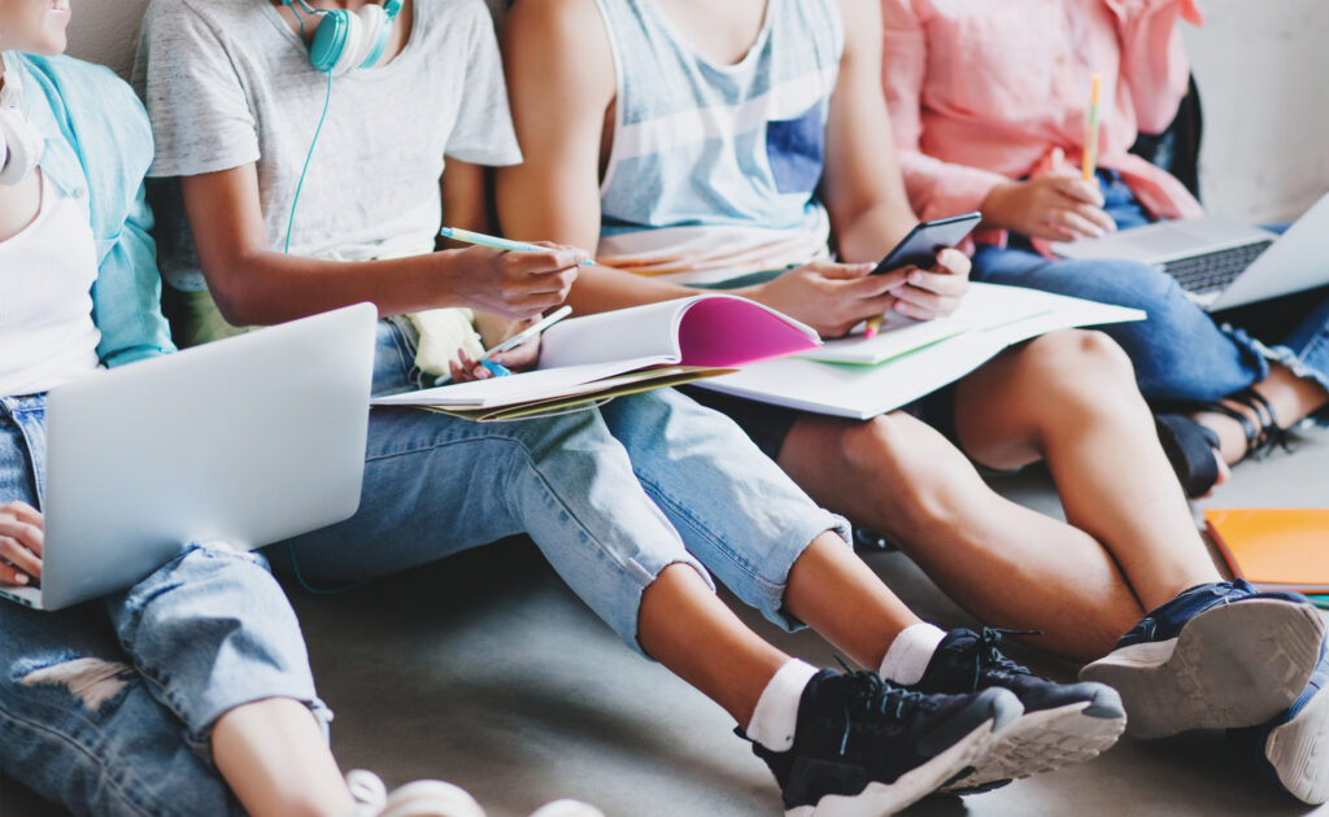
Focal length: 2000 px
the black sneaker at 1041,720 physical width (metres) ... 0.1
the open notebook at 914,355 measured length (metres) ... 0.4
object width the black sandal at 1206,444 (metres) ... 0.1
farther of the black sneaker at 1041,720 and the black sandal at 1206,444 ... black sandal
